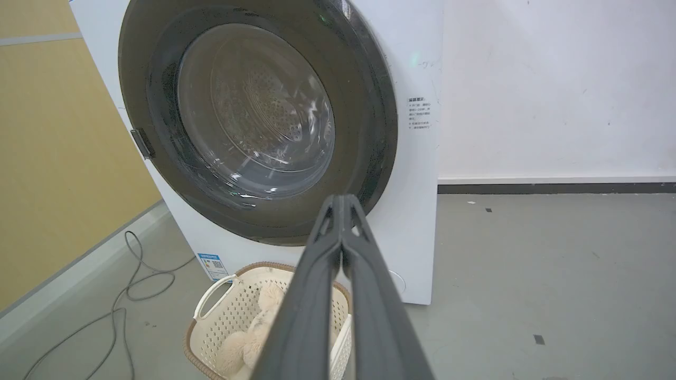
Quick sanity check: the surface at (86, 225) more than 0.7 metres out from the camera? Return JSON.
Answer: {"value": true}
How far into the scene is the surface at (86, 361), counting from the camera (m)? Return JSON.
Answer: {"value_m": 0.620}
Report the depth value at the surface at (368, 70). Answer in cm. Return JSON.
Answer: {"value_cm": 32.5}
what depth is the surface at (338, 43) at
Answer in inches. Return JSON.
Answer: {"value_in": 12.7}
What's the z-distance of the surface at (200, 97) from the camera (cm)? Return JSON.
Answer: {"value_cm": 48.4}
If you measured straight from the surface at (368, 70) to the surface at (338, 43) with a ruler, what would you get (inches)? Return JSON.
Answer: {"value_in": 2.0}
